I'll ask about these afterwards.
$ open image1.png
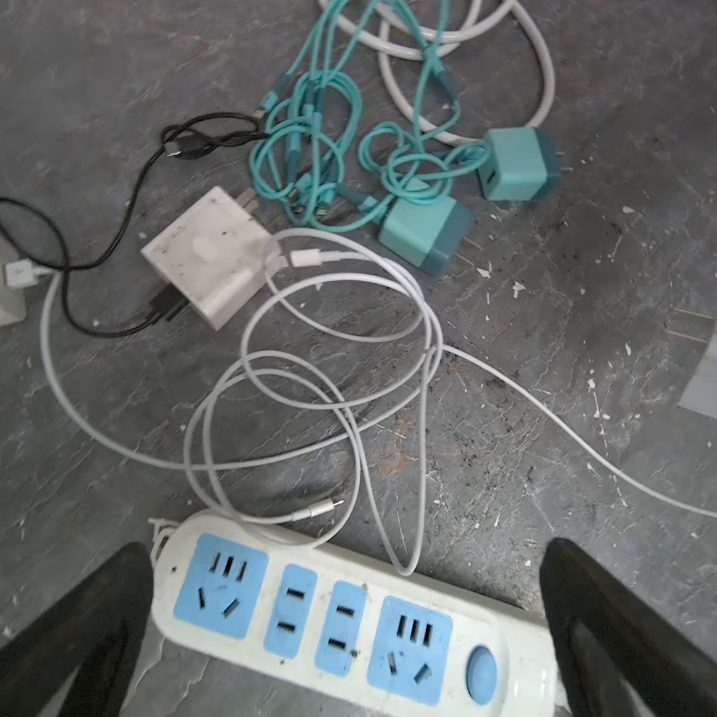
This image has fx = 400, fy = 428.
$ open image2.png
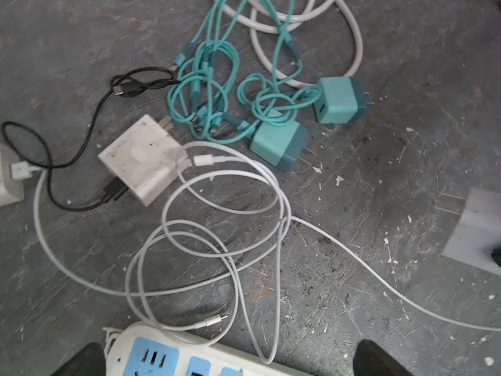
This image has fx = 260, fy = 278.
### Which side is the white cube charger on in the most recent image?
Left

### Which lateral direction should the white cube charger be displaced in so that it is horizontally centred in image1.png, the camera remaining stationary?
Right

